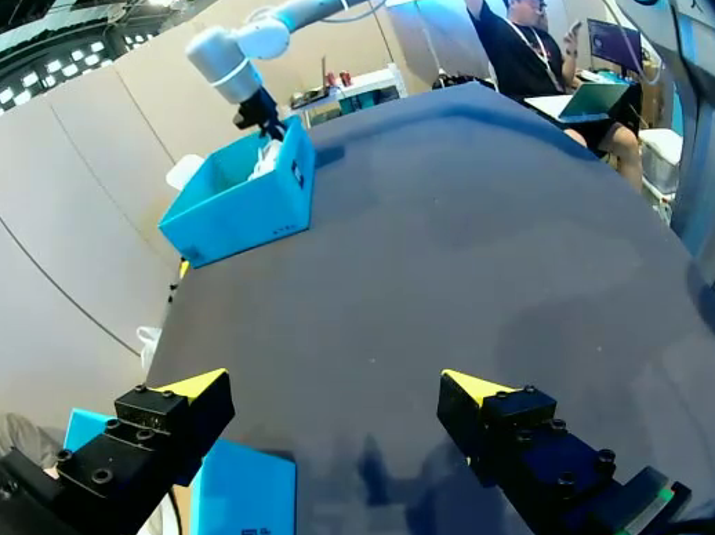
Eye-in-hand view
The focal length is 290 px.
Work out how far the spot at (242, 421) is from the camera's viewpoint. The spot at (242, 421) sits about 31.9cm away.
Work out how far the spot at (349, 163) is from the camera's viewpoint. The spot at (349, 163) sits about 69.0cm away.
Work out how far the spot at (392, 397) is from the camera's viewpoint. The spot at (392, 397) sits about 29.3cm away.
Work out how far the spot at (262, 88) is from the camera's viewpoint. The spot at (262, 88) sits about 57.1cm away.
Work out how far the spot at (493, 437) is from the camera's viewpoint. The spot at (493, 437) sits about 6.5cm away.
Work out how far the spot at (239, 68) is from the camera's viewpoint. The spot at (239, 68) sits about 47.6cm away.
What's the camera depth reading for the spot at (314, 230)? Estimated at 54.4cm.
